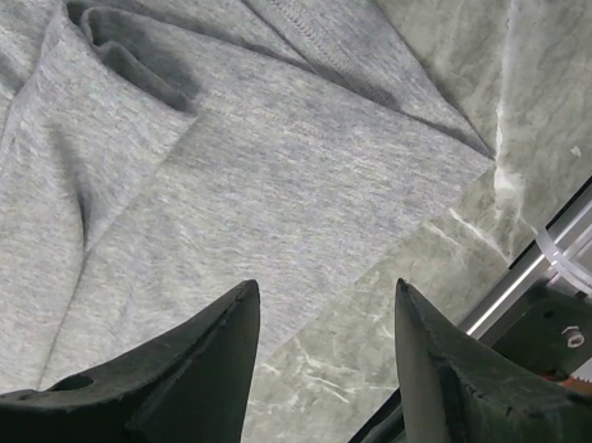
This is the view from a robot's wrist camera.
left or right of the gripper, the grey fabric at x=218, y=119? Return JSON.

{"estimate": "left"}

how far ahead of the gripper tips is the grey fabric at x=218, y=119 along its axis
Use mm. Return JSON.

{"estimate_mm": 80}

